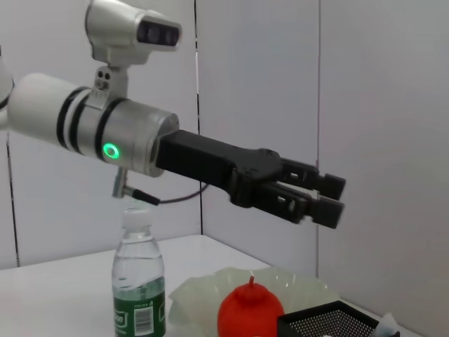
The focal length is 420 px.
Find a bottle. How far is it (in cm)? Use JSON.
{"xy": [138, 281], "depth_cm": 47.4}
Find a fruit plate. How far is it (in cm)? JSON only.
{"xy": [200, 298], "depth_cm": 57.7}
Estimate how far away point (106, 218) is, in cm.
91.3
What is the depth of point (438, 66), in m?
0.494
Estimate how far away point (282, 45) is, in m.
0.718
